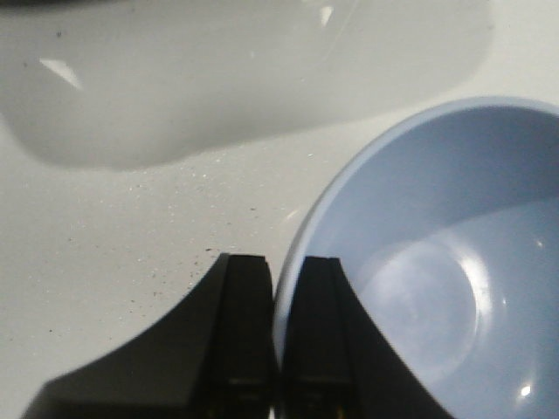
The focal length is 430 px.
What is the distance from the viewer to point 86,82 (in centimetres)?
23.0

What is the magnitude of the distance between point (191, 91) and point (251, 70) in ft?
0.114

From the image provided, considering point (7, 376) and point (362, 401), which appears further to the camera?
point (7, 376)

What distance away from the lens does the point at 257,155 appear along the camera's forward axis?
23.1cm

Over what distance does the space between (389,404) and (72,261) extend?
19.5 centimetres

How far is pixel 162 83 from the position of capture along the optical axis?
0.232 metres

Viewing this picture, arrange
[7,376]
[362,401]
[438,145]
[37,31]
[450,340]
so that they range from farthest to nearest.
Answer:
[37,31] > [7,376] > [450,340] > [438,145] > [362,401]

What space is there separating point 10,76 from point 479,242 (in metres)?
0.242

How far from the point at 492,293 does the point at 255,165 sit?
12.6 cm

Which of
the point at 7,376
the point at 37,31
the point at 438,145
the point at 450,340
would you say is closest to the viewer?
the point at 438,145

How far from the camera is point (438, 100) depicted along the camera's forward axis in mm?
242

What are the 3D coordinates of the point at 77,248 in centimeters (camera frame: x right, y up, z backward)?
(-10.3, -3.0, -22.0)

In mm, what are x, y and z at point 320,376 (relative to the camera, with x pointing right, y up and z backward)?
(7, -31, -72)

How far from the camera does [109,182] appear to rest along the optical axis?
0.224 m

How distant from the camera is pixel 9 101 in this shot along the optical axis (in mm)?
226

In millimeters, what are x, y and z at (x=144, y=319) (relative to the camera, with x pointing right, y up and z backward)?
(-69, -66, -218)

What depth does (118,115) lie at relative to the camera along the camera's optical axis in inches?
9.00

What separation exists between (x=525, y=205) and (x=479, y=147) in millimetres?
35

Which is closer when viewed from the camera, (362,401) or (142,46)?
(362,401)

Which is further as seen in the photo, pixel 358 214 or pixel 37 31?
pixel 37 31

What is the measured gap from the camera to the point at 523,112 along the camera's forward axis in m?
0.133

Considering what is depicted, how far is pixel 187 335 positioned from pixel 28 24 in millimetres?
226

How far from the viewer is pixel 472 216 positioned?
0.165 metres
